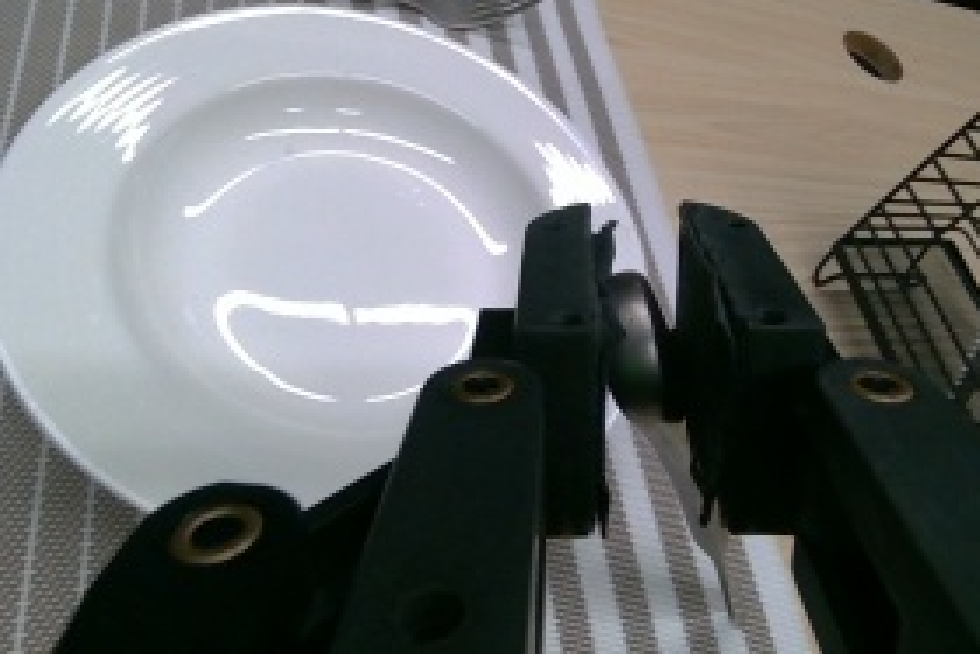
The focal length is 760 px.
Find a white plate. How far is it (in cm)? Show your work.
Pixel: (271, 190)
Edge pixels: (39, 417), (491, 64)
Apparent span = √((491 - 39)² + (417 - 64)²) = 574 px
Actual span ≈ 20.2 cm
Distance = focal length · actual span / apparent span = 760 · 20.2 / 574 = 26.7 cm
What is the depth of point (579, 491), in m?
0.079
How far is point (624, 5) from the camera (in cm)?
44.9
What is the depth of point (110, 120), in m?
0.248
